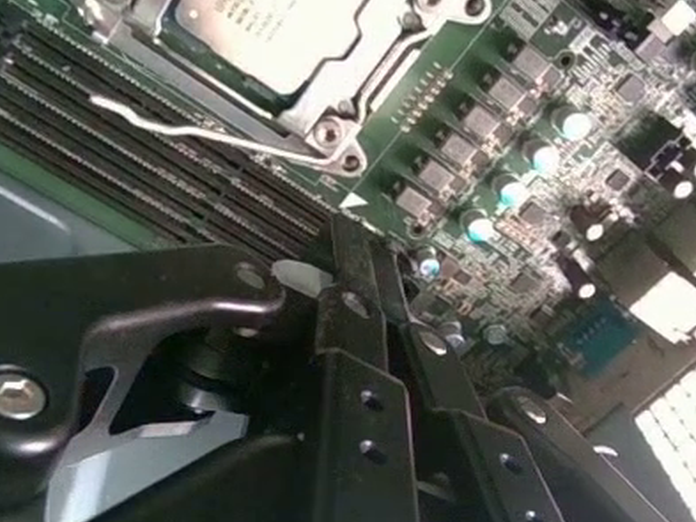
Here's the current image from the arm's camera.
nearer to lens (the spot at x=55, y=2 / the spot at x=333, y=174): the spot at x=55, y=2
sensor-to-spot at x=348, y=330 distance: 11.3cm
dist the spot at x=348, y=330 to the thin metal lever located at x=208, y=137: 11.6cm
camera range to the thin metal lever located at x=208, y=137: 21.0cm
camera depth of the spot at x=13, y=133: 20.2cm
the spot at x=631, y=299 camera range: 22.3cm
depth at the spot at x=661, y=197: 23.5cm
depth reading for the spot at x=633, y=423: 23.0cm
